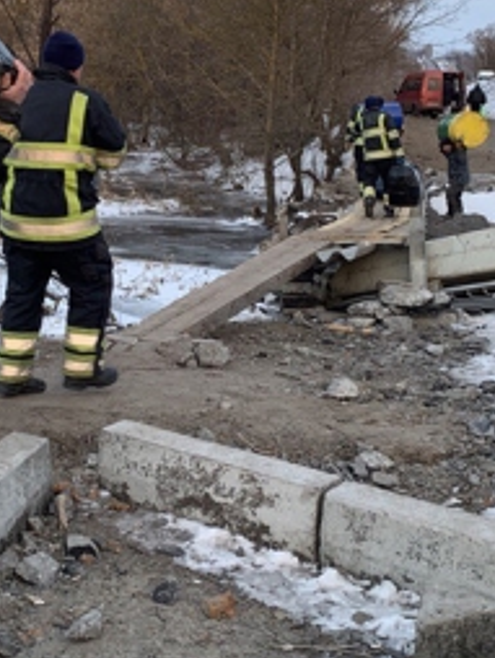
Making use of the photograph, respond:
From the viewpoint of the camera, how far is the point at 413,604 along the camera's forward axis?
11.5ft

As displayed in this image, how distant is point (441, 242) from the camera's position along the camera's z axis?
32.0 feet

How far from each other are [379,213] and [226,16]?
25.6 feet

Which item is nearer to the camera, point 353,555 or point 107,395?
point 353,555

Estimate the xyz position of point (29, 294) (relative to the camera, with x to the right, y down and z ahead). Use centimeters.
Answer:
(-113, -18, 521)

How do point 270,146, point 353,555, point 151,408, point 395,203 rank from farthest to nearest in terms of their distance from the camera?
point 270,146
point 395,203
point 151,408
point 353,555

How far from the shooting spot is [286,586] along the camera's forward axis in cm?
367

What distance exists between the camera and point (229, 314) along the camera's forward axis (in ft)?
25.9

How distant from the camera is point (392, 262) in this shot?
1007 centimetres

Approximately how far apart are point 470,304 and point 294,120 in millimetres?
9447

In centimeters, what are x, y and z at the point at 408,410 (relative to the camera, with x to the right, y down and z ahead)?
(90, 45, 592)

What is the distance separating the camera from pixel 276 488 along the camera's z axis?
388cm

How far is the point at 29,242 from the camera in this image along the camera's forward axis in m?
5.03

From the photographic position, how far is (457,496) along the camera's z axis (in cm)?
463

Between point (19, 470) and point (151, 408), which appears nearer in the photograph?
point (19, 470)

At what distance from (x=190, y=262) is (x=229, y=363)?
682 centimetres

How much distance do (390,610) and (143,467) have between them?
120cm

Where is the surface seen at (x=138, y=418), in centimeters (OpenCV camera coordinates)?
(-54, 43, 503)

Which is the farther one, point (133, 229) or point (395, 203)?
point (133, 229)

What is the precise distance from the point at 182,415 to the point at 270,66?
12.3 m

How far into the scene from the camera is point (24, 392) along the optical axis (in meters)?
5.39

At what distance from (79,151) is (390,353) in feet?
11.9

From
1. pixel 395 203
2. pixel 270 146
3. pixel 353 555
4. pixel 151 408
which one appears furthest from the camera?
pixel 270 146
